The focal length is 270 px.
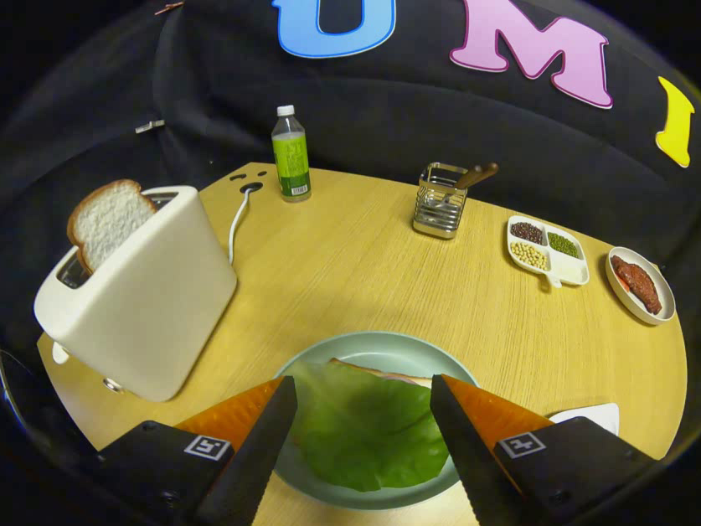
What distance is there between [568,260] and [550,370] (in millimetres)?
241

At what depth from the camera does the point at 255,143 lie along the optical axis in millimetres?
732

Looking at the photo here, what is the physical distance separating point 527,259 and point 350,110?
20.93 inches

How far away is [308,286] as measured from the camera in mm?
358

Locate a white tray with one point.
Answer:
[591,417]

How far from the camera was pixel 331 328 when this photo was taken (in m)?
0.306

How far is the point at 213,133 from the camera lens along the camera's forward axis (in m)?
0.726

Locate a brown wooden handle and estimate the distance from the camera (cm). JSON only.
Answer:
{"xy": [477, 175], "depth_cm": 30.7}

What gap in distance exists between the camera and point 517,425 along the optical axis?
73 mm

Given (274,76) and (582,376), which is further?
(274,76)

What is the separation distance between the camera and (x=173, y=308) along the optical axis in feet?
0.748

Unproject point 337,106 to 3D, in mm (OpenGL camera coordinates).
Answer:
(-37, 432, -561)

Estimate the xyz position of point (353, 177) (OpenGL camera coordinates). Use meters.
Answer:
(0.004, 0.238, -0.642)

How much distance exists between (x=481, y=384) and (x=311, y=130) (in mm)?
712

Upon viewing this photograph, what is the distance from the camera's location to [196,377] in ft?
0.819

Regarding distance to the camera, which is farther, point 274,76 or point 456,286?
point 274,76

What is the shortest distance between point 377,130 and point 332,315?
504mm

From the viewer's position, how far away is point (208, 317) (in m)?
0.283

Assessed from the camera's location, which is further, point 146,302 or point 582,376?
point 582,376
